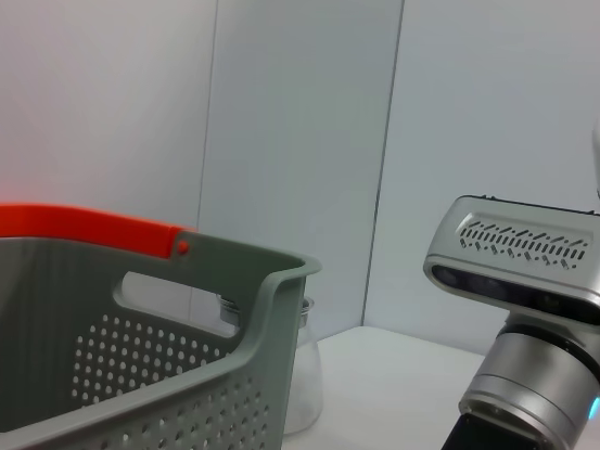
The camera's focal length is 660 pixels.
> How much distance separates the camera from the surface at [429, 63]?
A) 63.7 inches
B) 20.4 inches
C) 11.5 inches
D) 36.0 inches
D)
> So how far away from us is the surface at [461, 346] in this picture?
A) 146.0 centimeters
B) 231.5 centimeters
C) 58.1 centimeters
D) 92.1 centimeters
D)
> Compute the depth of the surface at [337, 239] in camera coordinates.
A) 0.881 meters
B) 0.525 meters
A)
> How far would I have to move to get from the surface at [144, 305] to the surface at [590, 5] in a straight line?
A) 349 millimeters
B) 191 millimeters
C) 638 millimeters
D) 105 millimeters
C)
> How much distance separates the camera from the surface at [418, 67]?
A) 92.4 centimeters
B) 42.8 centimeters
A)
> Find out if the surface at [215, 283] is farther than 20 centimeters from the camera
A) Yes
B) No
A)
